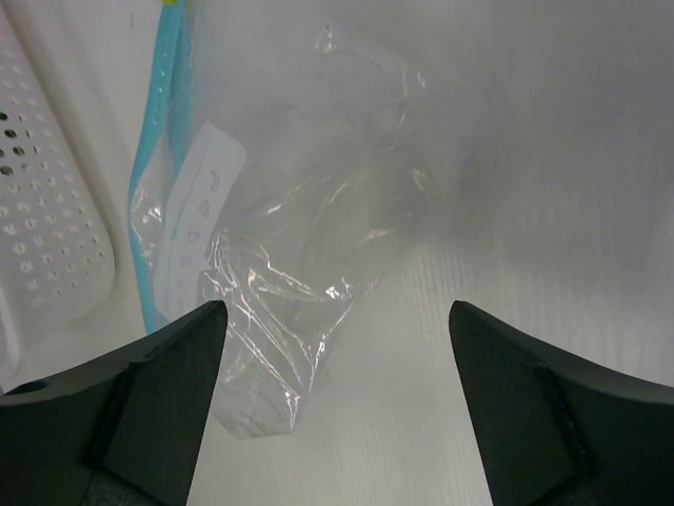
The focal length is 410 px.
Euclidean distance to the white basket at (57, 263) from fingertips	21 centimeters.
